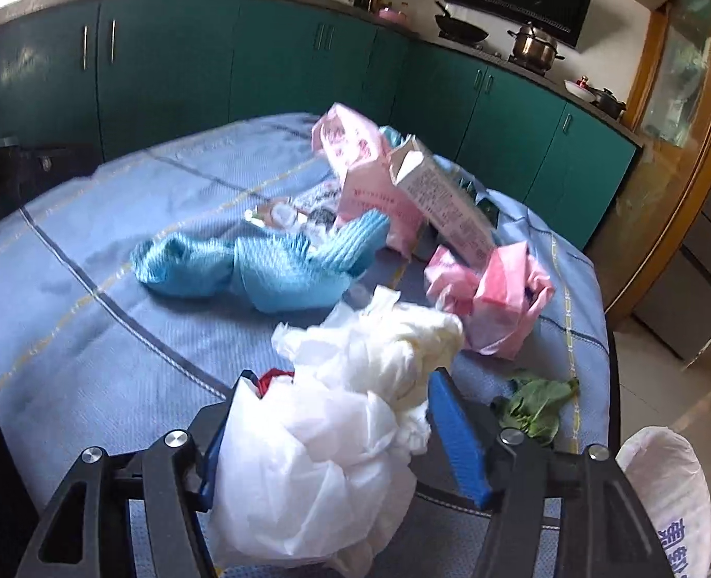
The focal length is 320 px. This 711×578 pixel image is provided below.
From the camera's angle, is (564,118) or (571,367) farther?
(564,118)

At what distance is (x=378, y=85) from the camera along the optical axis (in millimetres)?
1308

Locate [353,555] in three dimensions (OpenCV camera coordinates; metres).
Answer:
(0.000, 0.080, 0.071)

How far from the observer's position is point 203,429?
76 millimetres

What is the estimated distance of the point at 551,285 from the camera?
153 mm

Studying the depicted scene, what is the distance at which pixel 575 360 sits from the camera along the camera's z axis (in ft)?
0.680

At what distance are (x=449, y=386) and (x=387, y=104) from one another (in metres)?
1.725

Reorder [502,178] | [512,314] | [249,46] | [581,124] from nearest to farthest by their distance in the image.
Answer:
[512,314]
[249,46]
[581,124]
[502,178]

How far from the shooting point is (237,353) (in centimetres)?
15.7

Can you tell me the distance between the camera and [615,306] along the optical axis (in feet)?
3.110

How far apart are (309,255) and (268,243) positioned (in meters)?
0.028

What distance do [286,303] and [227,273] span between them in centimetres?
3.7

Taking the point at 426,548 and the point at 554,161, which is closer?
the point at 426,548

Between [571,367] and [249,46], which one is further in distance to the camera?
[249,46]

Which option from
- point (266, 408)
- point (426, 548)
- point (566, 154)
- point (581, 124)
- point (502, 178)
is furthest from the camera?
point (502, 178)

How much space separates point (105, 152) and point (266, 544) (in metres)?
0.755

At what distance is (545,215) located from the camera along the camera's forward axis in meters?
1.445

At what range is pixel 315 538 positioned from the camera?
6.2 centimetres

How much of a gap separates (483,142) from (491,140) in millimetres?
50

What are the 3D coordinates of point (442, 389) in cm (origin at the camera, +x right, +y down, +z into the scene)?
(2.8, 3.3, 9.8)

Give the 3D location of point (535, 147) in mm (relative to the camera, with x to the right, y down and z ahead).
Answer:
(894, -702, 1288)

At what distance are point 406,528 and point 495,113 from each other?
1.686 meters

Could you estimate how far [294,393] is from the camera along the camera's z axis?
0.278ft
